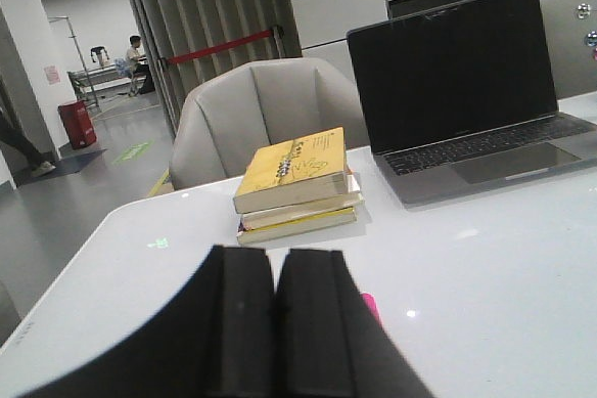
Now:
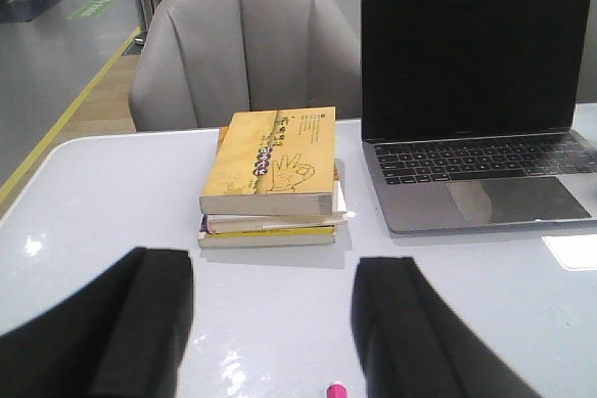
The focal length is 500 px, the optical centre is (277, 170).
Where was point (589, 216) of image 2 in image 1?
[580, 159]
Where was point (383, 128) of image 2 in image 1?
[390, 142]
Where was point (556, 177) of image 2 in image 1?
[548, 142]
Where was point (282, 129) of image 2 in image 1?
[298, 148]
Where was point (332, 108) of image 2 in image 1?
[340, 128]
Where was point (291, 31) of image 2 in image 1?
[302, 97]
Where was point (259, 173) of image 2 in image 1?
[281, 175]
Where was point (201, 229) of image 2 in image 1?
[239, 230]
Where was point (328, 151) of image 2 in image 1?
[339, 151]
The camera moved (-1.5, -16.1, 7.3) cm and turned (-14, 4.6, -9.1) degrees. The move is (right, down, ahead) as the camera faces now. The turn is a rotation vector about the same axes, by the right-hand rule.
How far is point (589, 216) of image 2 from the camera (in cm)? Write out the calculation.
In image 1: (580, 159)
Lens distortion: small
Without the rotation = (580, 159) rotated by (14, -4.6, 9.1) degrees = (541, 82)
Parallax in y = 82 − 216 = -134 px
Pixels from centre = 82 − 170 = -88 px
Depth = (focal length × move down − pixels from centre × move ahead) / parallax = (500 × (-16.1) − (-88) × 7.3) / (-134) = (-8050 − (-642.4)) / (-134) = -7407.6 / (-134) = 55.3 cm
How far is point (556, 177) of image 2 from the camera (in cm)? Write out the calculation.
In image 1: (548, 142)
Lens distortion: small
Without the rotation = (548, 142) rotated by (14, -4.6, 9.1) degrees = (517, 60)
Parallax in y = 60 − 177 = -117 px
Pixels from centre = 60 − 170 = -110 px
Depth = (focal length × move down − pixels from centre × move ahead) / parallax = (500 × (-16.1) − (-110) × 7.3) / (-117) = (-8050 − (-803)) / (-117) = -7247 / (-117) = 61.9 cm
